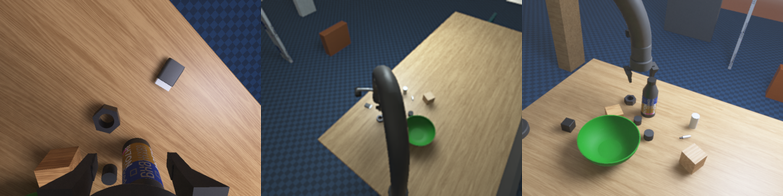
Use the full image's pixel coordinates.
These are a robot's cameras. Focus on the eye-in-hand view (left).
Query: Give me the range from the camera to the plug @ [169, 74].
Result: approximately 21 cm
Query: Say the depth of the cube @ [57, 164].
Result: approximately 20 cm
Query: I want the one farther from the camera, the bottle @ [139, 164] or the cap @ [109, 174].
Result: the cap
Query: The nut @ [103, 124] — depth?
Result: approximately 22 cm
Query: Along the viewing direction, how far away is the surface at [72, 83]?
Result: approximately 21 cm
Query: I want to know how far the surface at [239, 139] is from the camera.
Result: approximately 26 cm
